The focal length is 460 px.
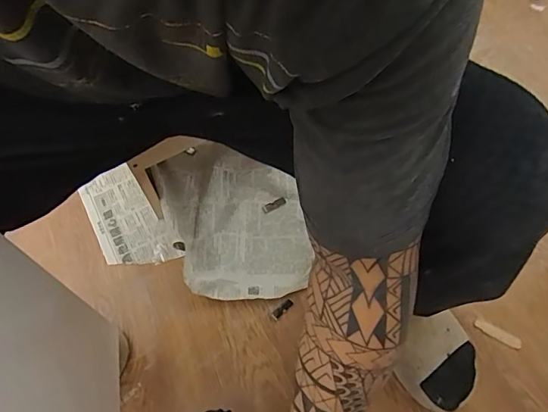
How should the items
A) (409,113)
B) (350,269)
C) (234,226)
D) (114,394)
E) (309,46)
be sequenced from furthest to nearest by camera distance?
(234,226) → (114,394) → (350,269) → (409,113) → (309,46)

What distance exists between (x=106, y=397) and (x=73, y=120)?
360 mm

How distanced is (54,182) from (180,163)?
0.451m

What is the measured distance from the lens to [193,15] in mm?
225

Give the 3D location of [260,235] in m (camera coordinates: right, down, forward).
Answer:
(-0.024, 0.054, 0.830)

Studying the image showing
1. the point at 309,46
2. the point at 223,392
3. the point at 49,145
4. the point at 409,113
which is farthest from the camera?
the point at 223,392

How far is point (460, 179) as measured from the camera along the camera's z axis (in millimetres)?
309

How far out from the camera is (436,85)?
0.224 metres

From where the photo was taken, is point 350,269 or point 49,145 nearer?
point 350,269

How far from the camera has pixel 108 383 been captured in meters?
0.606

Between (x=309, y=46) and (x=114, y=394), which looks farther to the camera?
(x=114, y=394)

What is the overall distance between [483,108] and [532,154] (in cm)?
4.4

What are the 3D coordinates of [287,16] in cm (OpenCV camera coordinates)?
(0.6, -8.1, 19.6)

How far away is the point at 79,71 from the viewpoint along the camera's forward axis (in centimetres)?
31.4

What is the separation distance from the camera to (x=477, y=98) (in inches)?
12.40

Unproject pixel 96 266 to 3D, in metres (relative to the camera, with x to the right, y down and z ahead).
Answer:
(-0.318, 0.108, 0.817)

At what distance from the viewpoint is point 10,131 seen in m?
0.442

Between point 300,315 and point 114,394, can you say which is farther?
point 300,315

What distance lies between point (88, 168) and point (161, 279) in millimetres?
372

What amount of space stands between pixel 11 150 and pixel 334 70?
37.1cm

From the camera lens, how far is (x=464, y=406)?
2.245ft

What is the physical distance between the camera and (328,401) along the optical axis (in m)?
0.396

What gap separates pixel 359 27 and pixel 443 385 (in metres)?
0.614
